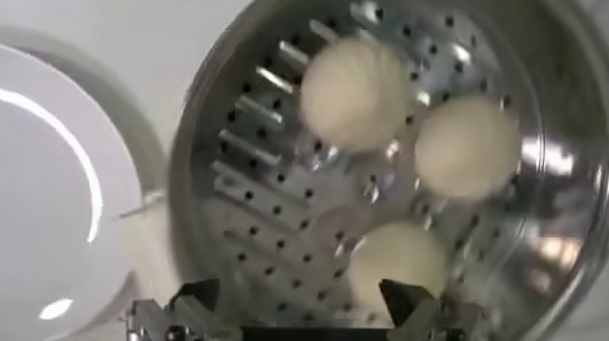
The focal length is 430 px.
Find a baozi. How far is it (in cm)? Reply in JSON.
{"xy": [356, 83], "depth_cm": 26.0}
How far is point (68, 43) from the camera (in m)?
0.414
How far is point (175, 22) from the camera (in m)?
0.423
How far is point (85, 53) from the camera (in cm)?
41.8
